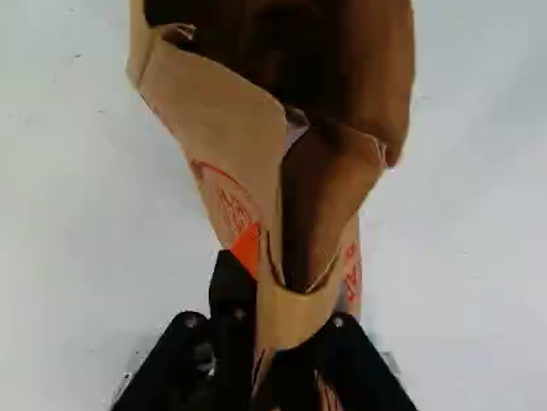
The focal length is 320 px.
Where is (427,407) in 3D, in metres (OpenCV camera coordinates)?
(0.391, 0.514, 0.831)

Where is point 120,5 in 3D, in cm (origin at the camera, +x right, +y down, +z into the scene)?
(-24.3, -31.8, 47.5)

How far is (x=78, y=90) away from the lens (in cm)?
52.4

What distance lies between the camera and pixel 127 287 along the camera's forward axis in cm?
68.2

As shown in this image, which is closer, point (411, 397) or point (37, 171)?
point (37, 171)

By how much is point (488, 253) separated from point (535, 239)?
0.096 m

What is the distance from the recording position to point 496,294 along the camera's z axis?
2.304 ft

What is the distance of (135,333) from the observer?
0.729 meters

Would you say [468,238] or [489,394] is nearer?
[468,238]

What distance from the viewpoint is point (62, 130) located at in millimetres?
550

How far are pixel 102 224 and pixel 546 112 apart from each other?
85.0cm

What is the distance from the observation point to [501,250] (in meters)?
0.661

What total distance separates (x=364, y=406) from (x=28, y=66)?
2.211 feet

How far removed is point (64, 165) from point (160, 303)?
1.140 feet

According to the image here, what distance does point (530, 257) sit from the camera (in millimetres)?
669

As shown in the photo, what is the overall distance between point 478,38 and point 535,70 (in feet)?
0.387

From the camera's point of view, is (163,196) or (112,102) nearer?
(112,102)

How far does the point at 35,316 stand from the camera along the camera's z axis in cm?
70.7

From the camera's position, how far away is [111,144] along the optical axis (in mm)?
562

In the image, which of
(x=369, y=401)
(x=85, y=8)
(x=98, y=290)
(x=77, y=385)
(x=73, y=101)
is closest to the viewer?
(x=369, y=401)

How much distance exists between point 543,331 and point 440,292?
28.2cm

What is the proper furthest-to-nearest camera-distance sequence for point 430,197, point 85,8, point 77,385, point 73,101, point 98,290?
point 77,385 > point 98,290 > point 430,197 > point 73,101 > point 85,8

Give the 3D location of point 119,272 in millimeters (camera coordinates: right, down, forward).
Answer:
(-329, 143, 668)
